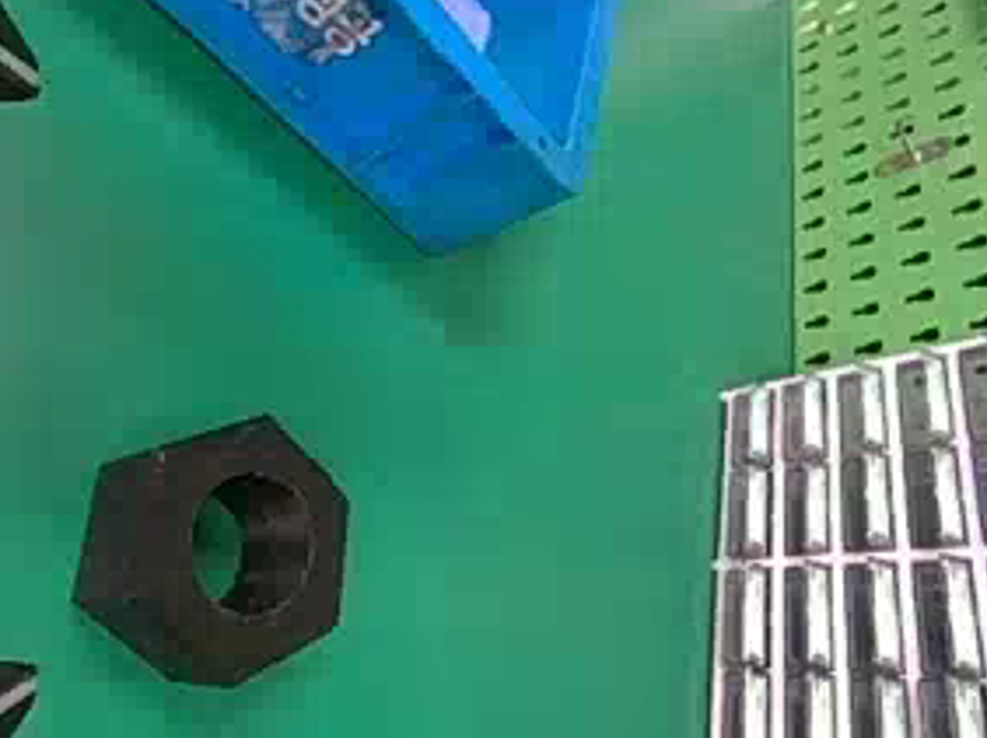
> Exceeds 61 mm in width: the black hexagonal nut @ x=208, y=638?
Yep
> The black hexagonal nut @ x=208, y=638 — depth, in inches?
9.9
